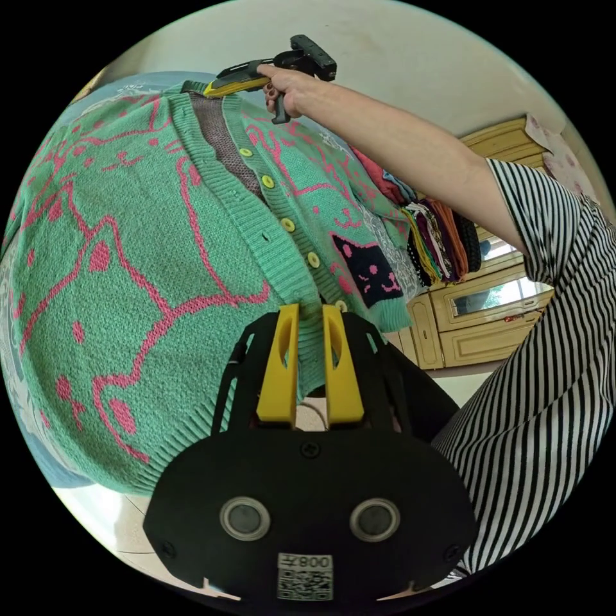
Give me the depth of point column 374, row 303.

32.2 cm

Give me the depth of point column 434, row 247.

67.3 cm

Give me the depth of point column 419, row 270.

72.9 cm

